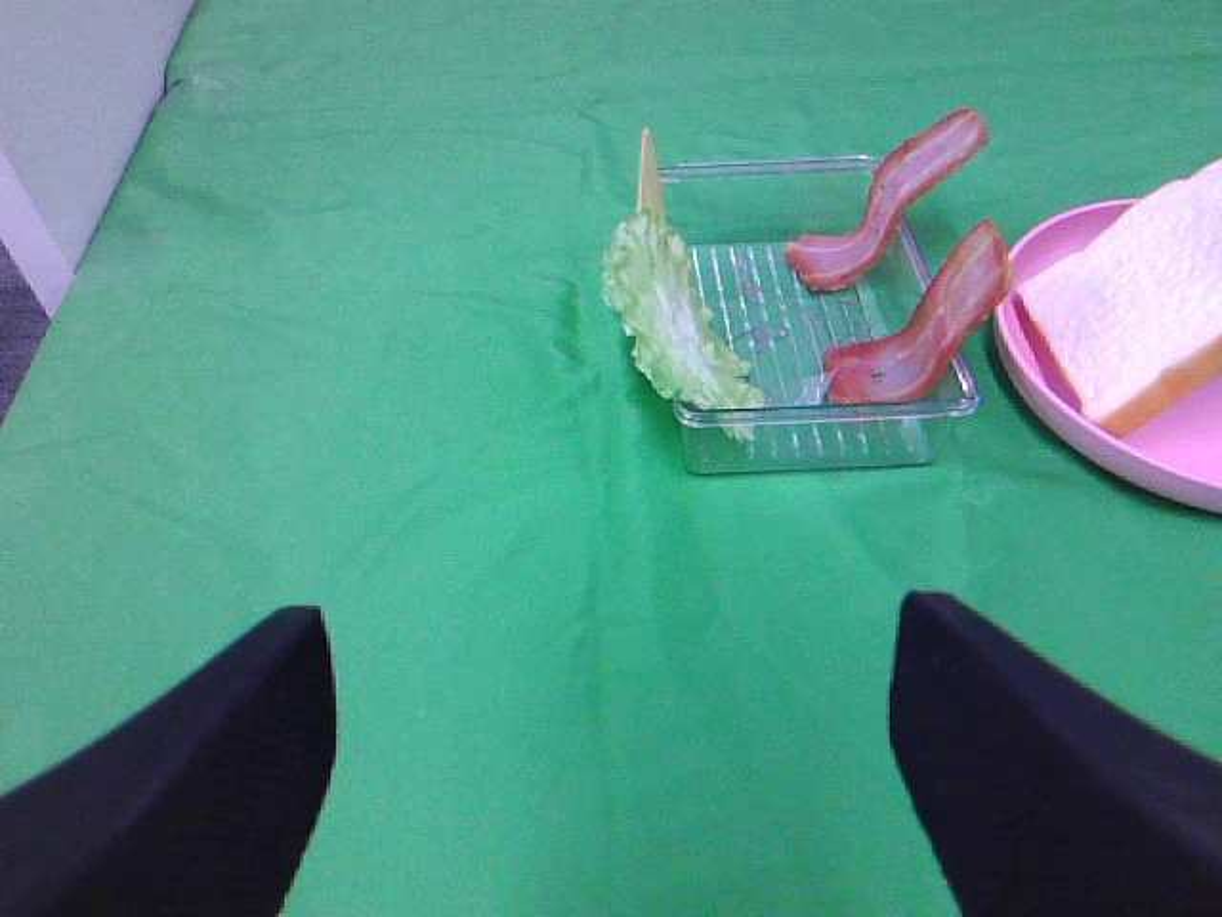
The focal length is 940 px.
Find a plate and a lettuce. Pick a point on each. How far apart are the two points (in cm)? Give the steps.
Plate: at (1169, 457), depth ≈ 44.6 cm
Lettuce: at (680, 354), depth ≈ 42.4 cm
Gap in the image plane ≈ 23.5 cm
Depth gap = 44.6 - 42.4 = 2.2 cm
Straight-line distance = √(gap in the image plane² + depth gap²) = √(23.5² + 2.2²) = 23.6 cm
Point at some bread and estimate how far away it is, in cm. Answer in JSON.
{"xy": [1127, 314], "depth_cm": 47.7}
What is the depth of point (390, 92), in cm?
68.4
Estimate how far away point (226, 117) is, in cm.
66.4
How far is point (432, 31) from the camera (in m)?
0.74
